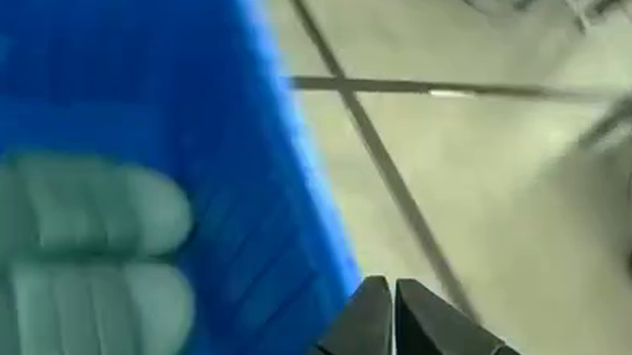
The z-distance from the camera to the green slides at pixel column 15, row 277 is 0.372 m.
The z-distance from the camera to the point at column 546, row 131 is 2.791 m.
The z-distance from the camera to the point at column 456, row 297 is 1.819 m.
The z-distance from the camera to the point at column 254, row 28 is 0.404 m.
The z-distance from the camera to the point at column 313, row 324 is 0.315 m.
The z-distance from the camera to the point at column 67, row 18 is 0.457 m.
